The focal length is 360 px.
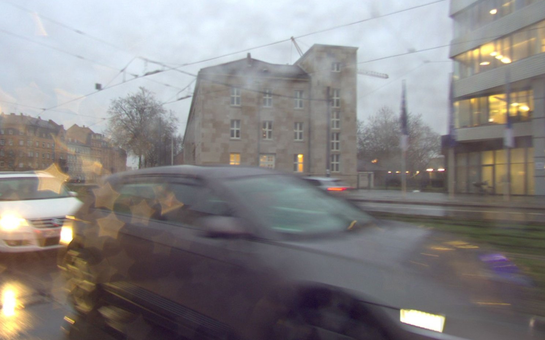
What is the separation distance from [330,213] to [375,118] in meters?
68.0

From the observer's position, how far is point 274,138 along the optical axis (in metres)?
40.4

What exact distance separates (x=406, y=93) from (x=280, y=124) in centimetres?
1931

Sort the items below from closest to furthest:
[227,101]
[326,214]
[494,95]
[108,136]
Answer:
[326,214], [494,95], [227,101], [108,136]

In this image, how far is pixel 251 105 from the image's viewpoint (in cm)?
3974

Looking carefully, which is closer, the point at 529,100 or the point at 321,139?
the point at 529,100

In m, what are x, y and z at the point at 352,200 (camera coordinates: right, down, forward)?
(0.71, 0.27, 3.36)

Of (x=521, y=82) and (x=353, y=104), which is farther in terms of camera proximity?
(x=353, y=104)

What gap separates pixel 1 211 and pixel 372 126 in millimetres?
64985

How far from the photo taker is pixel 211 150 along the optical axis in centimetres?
3847

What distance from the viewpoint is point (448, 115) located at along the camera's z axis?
21392 millimetres

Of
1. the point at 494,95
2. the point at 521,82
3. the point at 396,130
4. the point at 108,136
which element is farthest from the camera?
the point at 396,130

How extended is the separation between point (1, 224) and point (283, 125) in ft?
117

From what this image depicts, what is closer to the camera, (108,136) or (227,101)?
(227,101)

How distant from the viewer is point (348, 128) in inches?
1619

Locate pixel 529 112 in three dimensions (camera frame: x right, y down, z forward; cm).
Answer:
(1968, -434, 3003)

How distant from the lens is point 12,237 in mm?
5879

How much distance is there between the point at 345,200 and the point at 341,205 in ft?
0.66

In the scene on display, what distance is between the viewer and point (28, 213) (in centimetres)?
619

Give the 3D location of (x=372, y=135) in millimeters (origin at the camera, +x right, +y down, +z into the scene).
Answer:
(18568, -6312, 70148)

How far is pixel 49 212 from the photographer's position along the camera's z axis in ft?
21.1

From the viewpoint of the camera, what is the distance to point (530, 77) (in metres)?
27.4

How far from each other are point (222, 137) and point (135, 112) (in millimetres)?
35542
